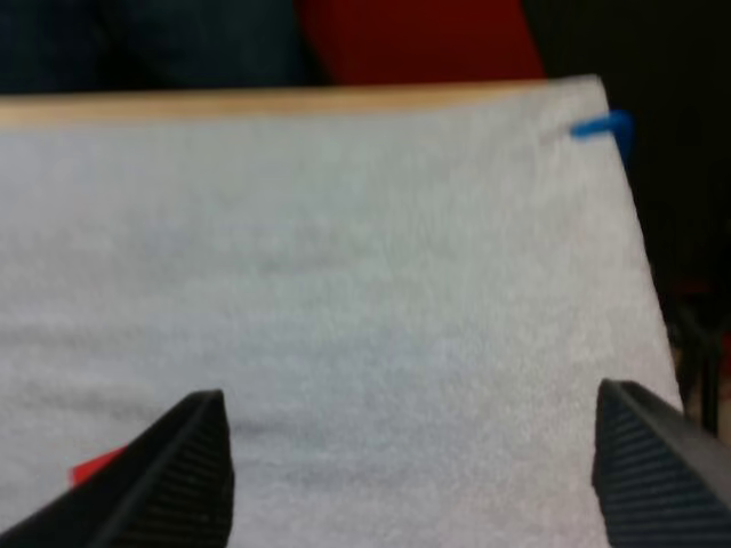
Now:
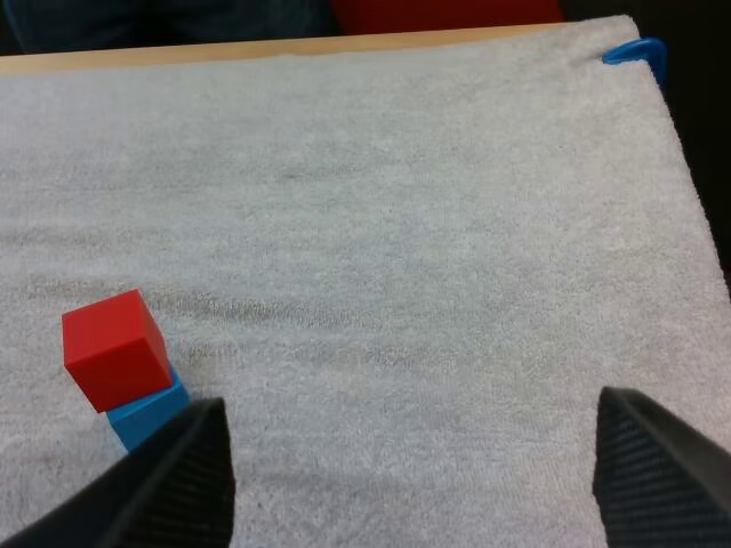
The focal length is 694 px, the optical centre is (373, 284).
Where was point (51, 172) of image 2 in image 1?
[33, 257]
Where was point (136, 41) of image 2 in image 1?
[104, 80]
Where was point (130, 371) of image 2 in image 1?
hidden
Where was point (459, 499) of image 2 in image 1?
out of view
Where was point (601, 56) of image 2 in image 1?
[569, 131]
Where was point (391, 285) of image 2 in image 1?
[373, 398]
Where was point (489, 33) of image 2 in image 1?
[461, 97]
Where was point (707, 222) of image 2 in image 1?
[665, 328]
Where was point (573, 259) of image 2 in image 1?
[542, 371]
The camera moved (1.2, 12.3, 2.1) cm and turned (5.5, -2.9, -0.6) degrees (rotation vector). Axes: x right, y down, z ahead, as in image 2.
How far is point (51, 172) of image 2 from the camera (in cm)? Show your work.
In image 1: (33, 257)
Lens distortion: small
Without the rotation = (33, 257) rotated by (-5.5, 2.9, 0.6) degrees = (75, 320)
Parallax in y = 320 − 172 = 148 px
Pixels from centre = 320 − 284 = 36 px
Depth = (focal length × move down − pixels from centre × move ahead) ÷ parallax = (694 × 12.3 − 36 × 2.1) ÷ 148 = (8536.2 − 75.6) ÷ 148 = 8460.6 ÷ 148 = 57.2 cm
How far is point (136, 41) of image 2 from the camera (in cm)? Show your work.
In image 1: (104, 80)
Lens distortion: small
Without the rotation = (104, 80) rotated by (-5.5, 2.9, 0.6) degrees = (151, 151)
Parallax in y = 151 − 41 = 110 px
Pixels from centre = 151 − 284 = -133 px
Depth = (focal length × move down − pixels from centre × move ahead) ÷ parallax = (694 × 12.3 − (-133) × 2.1) ÷ 110 = (8536.2 − (-279.3)) ÷ 110 = 8815.5 ÷ 110 = 80.1 cm
